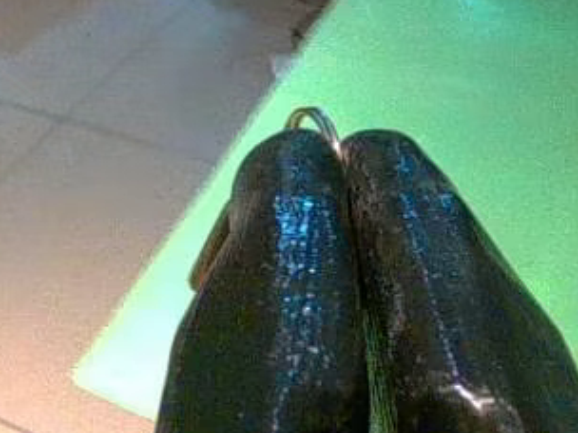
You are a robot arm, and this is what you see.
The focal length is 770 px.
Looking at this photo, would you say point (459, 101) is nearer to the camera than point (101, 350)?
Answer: no
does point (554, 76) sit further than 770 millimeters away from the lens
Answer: no
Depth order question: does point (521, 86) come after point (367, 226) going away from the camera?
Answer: yes
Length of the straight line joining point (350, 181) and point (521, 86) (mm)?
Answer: approx. 432 millimeters
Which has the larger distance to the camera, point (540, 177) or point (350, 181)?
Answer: point (540, 177)
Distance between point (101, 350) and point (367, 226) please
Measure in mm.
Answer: approx. 286 millimeters
